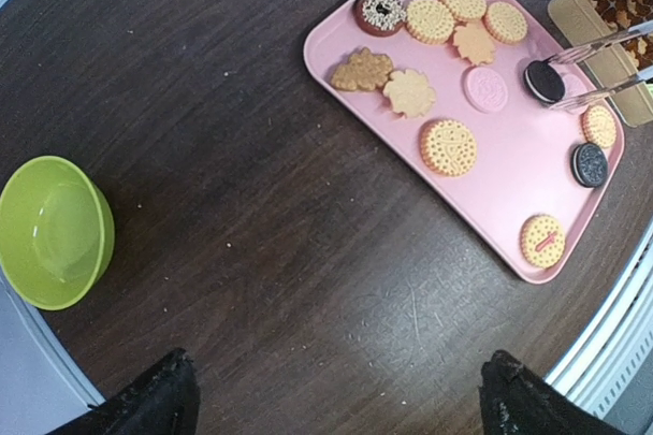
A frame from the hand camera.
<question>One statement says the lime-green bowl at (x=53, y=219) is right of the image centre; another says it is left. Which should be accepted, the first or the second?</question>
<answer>the second</answer>
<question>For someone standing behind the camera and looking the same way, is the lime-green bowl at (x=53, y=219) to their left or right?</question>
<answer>left</answer>
